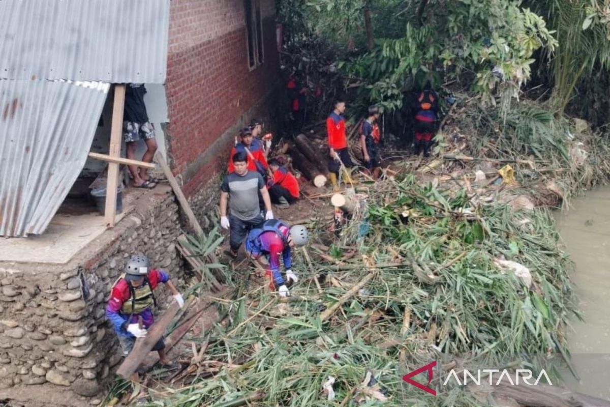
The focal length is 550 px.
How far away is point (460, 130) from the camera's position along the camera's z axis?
11.2 metres

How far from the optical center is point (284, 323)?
589cm

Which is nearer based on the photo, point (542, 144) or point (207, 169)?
point (207, 169)

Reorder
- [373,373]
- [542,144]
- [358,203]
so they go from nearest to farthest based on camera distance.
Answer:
1. [373,373]
2. [358,203]
3. [542,144]

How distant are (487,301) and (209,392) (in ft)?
10.7

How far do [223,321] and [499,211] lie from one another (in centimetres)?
430

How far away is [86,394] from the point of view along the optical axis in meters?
5.33

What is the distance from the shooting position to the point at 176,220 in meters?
7.18

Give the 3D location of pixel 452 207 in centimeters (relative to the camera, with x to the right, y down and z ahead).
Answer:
(211, 5, 789)

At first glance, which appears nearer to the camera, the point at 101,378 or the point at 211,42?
the point at 101,378

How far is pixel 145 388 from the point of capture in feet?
17.7

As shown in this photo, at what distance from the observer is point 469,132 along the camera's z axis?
1108cm

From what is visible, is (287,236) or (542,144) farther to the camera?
(542,144)

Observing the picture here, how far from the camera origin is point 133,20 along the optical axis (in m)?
6.14

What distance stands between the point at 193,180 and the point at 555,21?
797cm

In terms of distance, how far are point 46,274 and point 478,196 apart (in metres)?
6.29

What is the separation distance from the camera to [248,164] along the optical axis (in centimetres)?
806

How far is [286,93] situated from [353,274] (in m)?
7.94

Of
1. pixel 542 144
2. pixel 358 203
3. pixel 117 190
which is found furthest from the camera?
pixel 542 144

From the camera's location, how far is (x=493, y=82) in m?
9.37

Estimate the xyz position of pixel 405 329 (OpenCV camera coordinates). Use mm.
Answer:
(1066, 1329, 5836)

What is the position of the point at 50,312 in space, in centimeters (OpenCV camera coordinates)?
(-233, 99, 505)

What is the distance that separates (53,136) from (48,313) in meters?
1.87
